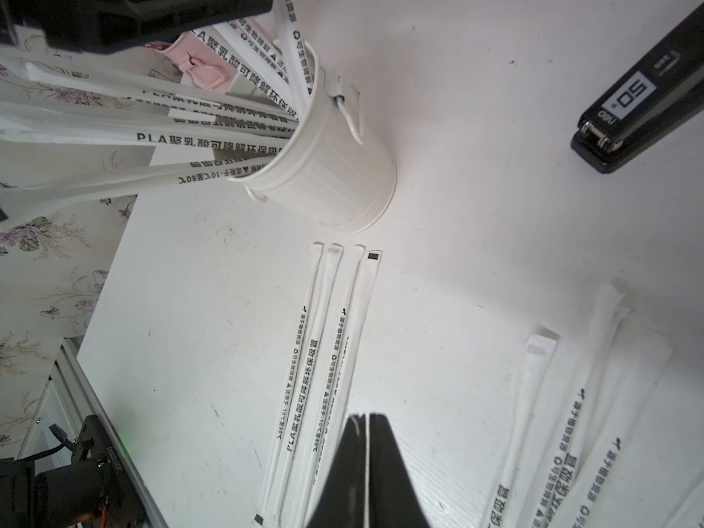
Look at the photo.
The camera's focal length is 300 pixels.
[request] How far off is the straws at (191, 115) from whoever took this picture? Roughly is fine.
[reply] That's 20 cm.
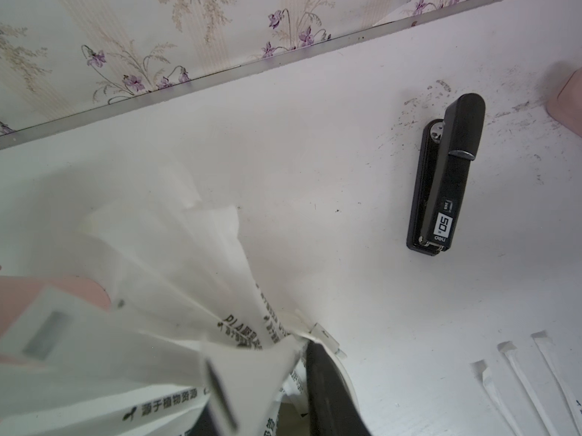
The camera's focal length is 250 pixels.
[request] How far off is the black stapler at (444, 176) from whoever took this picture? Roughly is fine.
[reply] That's 24 cm.
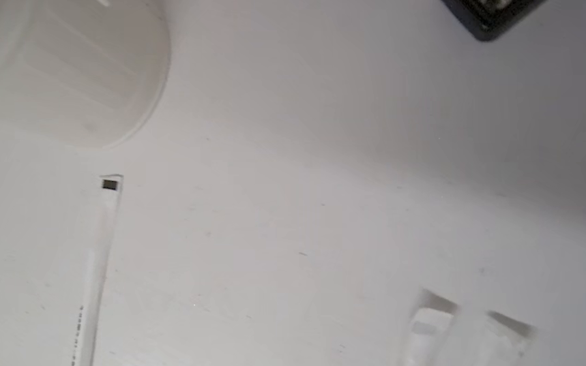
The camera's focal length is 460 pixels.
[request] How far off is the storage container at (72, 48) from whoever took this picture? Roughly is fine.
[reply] That's 18 cm.
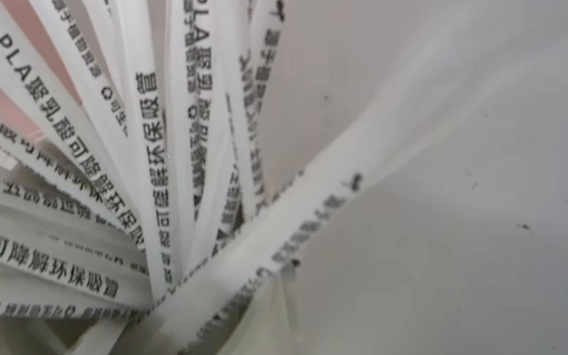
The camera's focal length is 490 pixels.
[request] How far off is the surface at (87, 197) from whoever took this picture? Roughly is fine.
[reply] That's 16 cm.
